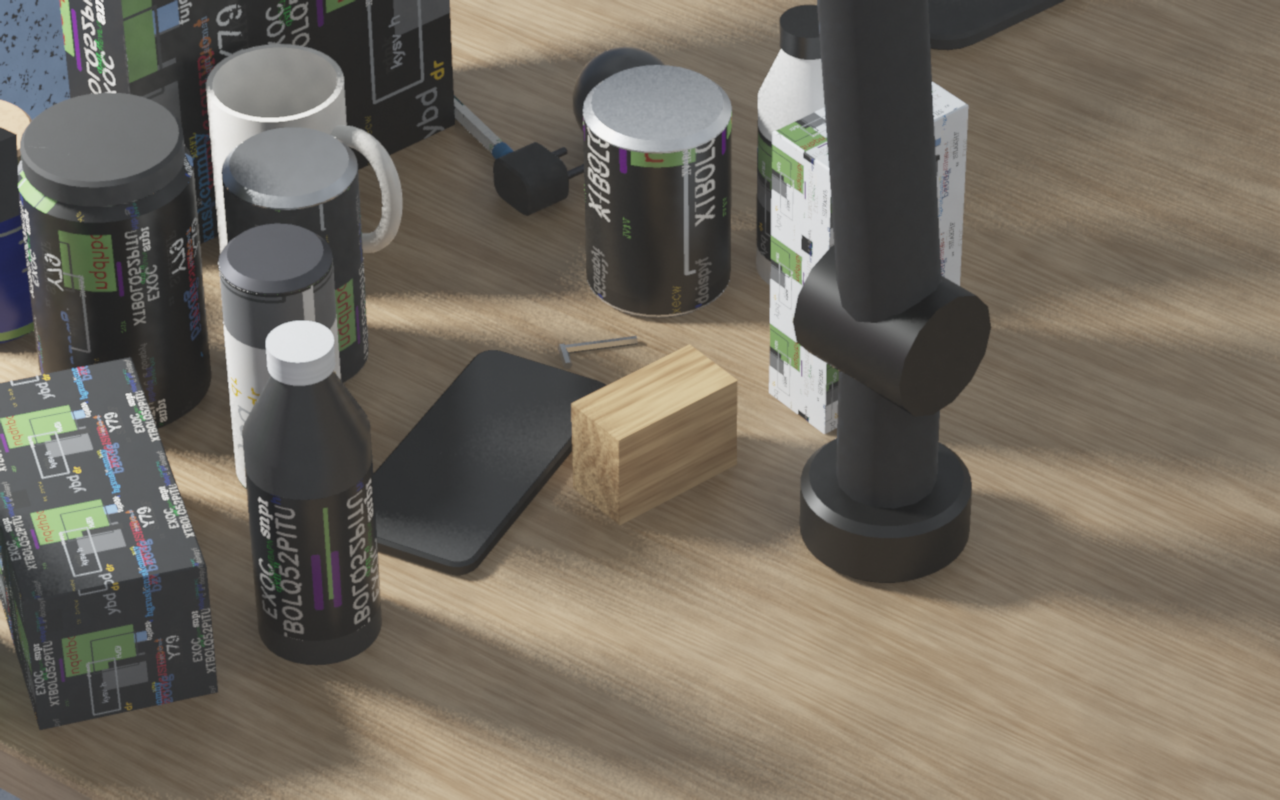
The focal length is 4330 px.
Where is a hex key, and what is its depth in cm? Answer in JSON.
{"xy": [593, 346], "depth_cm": 217.4}
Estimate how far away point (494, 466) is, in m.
2.092
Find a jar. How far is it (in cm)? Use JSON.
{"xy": [116, 245], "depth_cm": 204.8}
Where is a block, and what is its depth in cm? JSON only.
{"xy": [654, 434], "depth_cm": 205.2}
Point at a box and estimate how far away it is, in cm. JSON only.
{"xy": [97, 550], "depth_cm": 193.9}
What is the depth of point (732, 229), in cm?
225.6
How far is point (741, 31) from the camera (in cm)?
240.1
